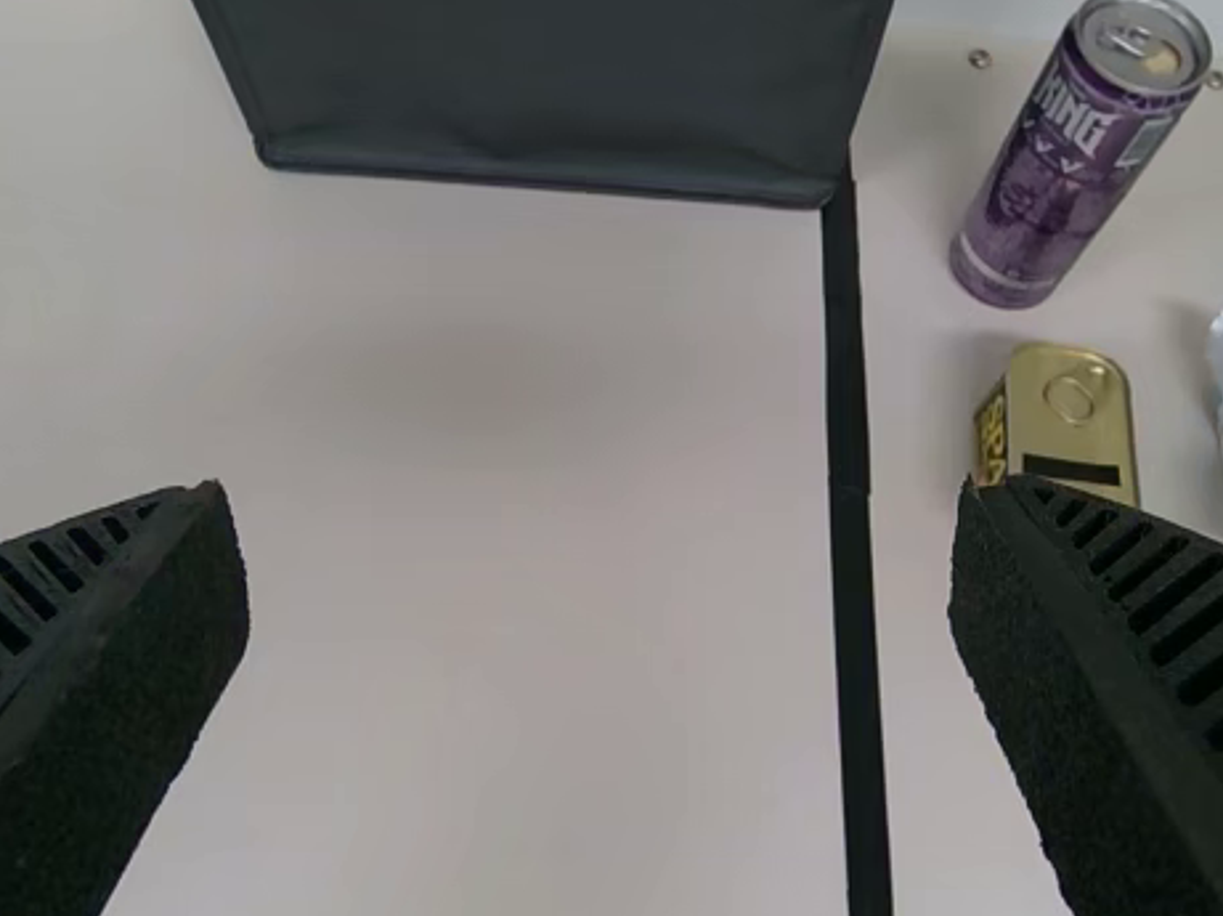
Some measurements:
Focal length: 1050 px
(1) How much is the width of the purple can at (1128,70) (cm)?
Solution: I'd say 5.3 centimeters.
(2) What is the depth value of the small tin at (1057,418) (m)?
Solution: Approximately 0.447 meters.
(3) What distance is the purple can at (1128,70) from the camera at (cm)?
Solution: Close to 39.2 centimeters.
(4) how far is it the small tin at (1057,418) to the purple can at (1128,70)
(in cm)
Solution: About 14.2 centimeters, straight-line.
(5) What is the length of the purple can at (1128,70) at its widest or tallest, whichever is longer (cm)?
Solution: It's 15.4 centimeters long.
